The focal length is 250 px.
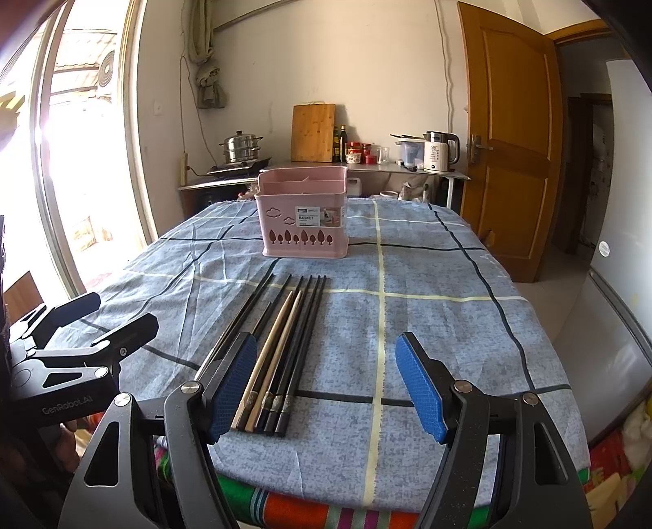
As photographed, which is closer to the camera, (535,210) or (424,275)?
(424,275)

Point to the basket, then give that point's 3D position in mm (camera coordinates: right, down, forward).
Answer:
[304, 220], at (-32, -85, 394)

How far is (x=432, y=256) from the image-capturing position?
1.325ft

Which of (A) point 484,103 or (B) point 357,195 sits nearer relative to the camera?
(A) point 484,103

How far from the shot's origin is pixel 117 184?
1.17 meters

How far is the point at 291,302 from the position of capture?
0.31m

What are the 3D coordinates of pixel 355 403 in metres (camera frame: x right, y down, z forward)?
(0.026, 0.109, 0.189)

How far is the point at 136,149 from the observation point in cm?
105.9

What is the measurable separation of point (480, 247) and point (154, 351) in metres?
0.56

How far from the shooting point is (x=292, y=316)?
289mm

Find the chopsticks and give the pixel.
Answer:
[280,349]

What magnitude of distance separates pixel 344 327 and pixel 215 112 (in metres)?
2.10

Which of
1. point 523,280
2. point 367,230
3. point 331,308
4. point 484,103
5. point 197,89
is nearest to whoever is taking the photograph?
point 331,308

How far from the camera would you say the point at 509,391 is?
17.0cm

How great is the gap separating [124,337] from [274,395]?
0.445 ft

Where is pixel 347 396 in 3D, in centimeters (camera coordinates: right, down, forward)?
(2.0, 10.5, 19.5)

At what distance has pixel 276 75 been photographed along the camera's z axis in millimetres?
1412

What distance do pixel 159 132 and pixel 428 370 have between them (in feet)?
5.90

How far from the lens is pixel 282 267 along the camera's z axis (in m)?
0.39
